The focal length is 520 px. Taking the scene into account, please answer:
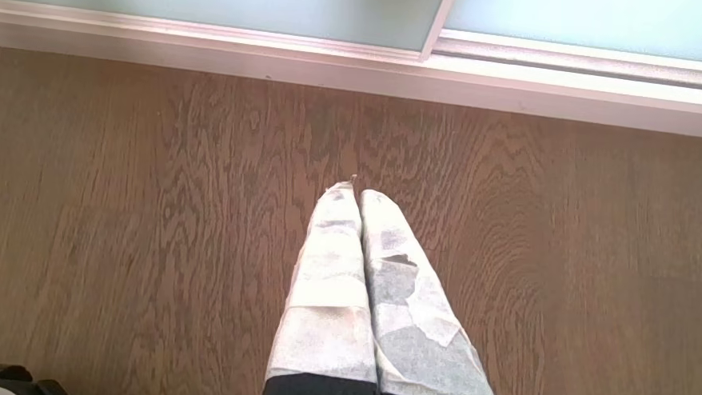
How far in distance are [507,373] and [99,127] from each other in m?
0.665

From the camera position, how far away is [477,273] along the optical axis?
727 mm

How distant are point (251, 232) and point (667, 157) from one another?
2.071 ft

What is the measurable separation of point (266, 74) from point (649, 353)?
67.2cm

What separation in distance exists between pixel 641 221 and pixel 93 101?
32.30 inches

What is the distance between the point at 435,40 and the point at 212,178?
35.0 centimetres

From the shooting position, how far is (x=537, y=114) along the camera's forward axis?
0.808 metres

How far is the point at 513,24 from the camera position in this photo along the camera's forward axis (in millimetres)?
648

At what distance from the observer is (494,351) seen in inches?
27.61

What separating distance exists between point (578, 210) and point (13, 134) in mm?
819

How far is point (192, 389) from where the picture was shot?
627 mm

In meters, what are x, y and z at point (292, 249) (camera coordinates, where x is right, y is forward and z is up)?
(-0.081, 0.701, -0.071)

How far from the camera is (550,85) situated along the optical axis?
2.469 feet

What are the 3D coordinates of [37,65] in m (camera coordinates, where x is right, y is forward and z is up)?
(-0.465, 0.737, 0.197)

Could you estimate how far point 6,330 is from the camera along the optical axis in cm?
61.7

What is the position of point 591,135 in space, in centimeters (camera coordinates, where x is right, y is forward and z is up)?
(35.9, 80.9, 9.2)

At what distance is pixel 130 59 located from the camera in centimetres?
75.3

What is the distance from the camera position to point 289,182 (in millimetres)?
729
